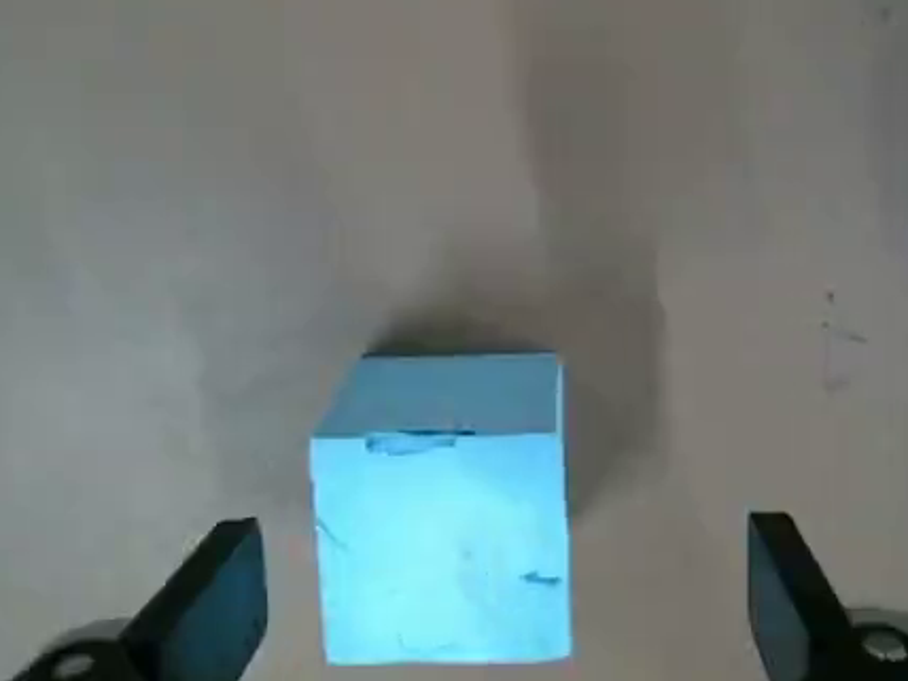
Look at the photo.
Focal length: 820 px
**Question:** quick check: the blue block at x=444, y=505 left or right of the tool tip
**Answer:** left

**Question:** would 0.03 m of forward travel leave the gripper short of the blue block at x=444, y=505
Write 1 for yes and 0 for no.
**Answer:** 0

